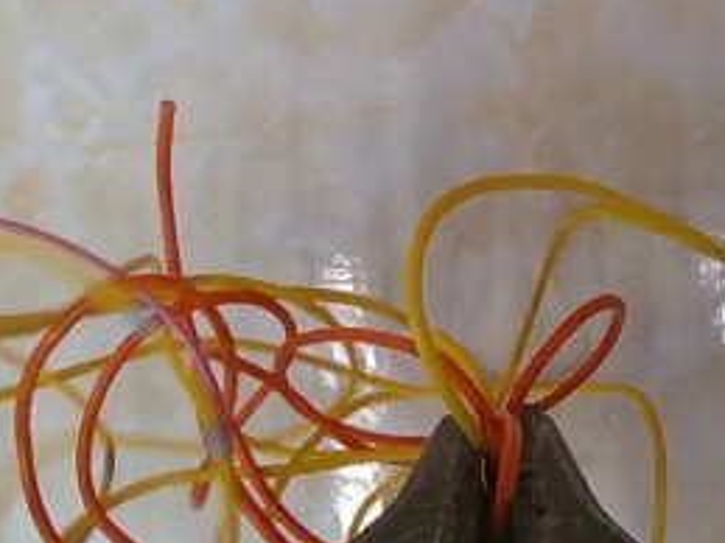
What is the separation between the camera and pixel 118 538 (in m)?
0.239

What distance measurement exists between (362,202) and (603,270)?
4.8 centimetres

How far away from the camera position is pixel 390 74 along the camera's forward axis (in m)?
0.204

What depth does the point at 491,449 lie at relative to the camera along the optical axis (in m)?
0.127

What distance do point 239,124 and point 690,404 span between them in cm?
10.2

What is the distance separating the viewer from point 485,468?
12.2 cm

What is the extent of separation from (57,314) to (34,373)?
14 millimetres

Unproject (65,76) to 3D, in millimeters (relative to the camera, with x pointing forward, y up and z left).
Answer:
(241, 41, 61)

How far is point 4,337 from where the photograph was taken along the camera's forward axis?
251 mm

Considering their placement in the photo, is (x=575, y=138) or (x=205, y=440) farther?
(x=205, y=440)

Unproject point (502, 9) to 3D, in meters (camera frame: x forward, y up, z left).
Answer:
(0.193, 0.046, -0.025)

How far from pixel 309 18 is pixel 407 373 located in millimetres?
70

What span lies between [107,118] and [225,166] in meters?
0.031

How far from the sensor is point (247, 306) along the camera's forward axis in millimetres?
221

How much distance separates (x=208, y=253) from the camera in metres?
0.225

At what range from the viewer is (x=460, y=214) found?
0.648 feet

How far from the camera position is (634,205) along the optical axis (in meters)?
0.182

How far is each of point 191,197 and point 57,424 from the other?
0.196 ft

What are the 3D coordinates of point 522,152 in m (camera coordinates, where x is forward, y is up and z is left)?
(0.191, 0.021, -0.028)
